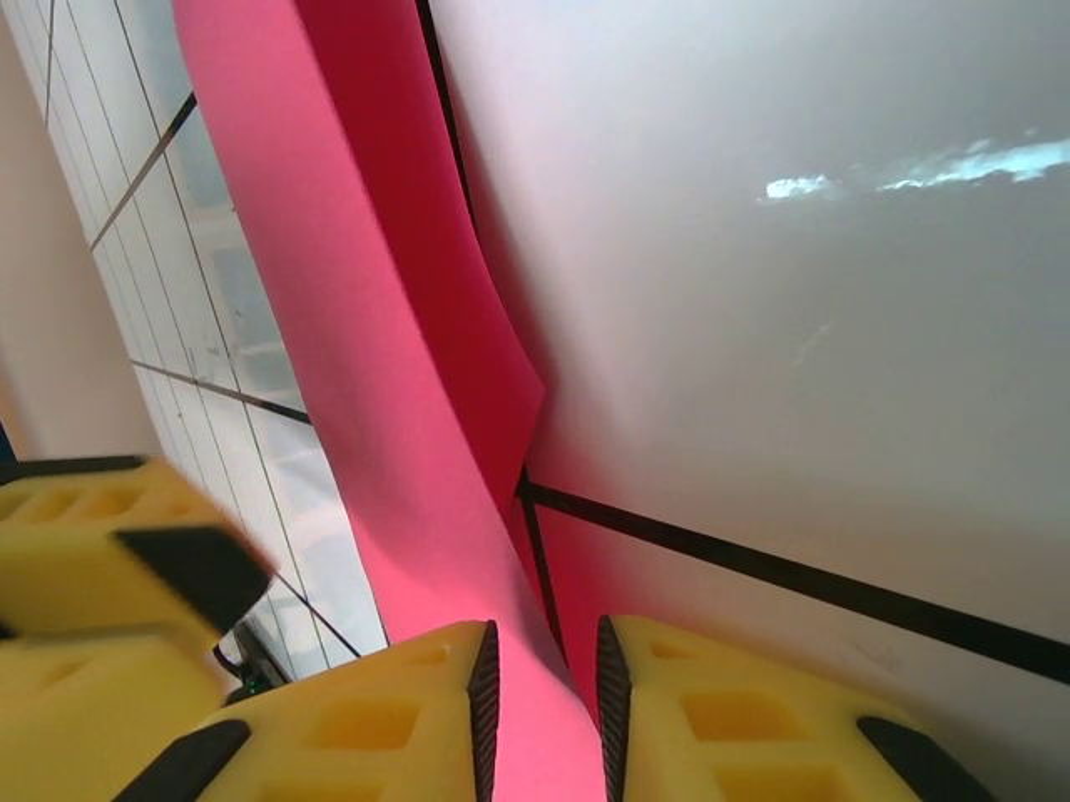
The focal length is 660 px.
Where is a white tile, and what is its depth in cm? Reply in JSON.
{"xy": [303, 480], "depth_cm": 23.6}
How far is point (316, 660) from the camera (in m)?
0.33
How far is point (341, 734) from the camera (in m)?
0.07
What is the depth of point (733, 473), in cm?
7.7
